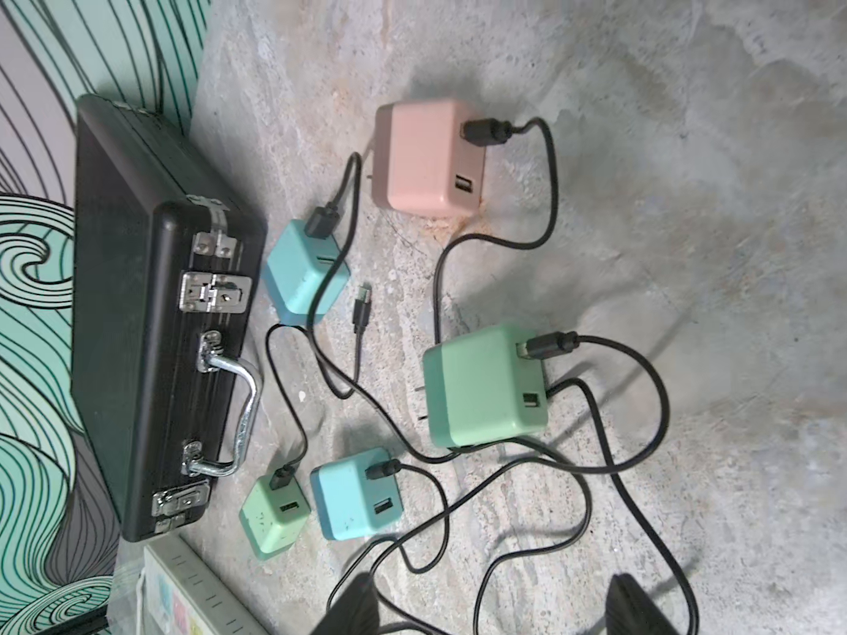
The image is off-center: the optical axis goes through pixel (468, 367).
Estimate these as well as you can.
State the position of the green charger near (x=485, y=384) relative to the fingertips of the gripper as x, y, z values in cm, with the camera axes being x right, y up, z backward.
(0.0, 4.3, -6.8)
